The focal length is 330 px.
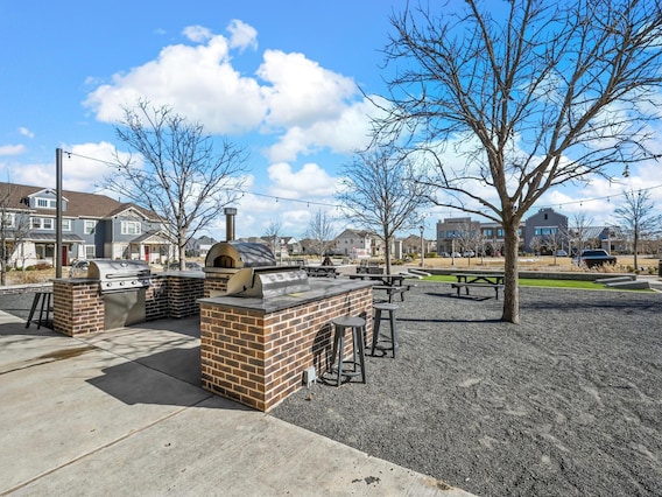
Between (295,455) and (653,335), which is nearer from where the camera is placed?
(295,455)

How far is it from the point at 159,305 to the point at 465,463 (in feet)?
23.4

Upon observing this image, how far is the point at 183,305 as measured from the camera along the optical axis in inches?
302

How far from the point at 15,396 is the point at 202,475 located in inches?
113

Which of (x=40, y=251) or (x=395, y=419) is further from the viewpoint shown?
(x=40, y=251)

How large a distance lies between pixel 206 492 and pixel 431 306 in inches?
323

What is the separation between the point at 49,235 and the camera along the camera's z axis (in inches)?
1128

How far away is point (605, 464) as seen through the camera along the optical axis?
247 cm

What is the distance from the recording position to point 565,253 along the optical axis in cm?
4888

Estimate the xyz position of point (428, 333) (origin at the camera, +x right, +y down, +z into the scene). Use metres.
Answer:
(1.95, 1.70, 6.47)

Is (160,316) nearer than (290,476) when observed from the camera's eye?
No

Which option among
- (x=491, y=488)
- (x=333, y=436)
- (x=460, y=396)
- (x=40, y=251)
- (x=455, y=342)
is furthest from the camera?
(x=40, y=251)

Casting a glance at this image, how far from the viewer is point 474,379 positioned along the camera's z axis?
13.6 feet

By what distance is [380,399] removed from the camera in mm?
3592

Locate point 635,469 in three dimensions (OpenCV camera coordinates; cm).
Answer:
(228, 165, 240)

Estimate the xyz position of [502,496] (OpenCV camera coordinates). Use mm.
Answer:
(1148, 1655, 2155)

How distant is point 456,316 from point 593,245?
52.5 m

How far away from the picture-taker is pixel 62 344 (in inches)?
222

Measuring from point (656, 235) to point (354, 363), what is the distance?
110 feet

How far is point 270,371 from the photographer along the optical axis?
3.41 m

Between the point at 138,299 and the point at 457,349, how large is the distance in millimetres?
6505

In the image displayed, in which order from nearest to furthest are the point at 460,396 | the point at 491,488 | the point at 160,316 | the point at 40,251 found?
the point at 491,488 → the point at 460,396 → the point at 160,316 → the point at 40,251

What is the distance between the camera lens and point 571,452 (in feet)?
8.65
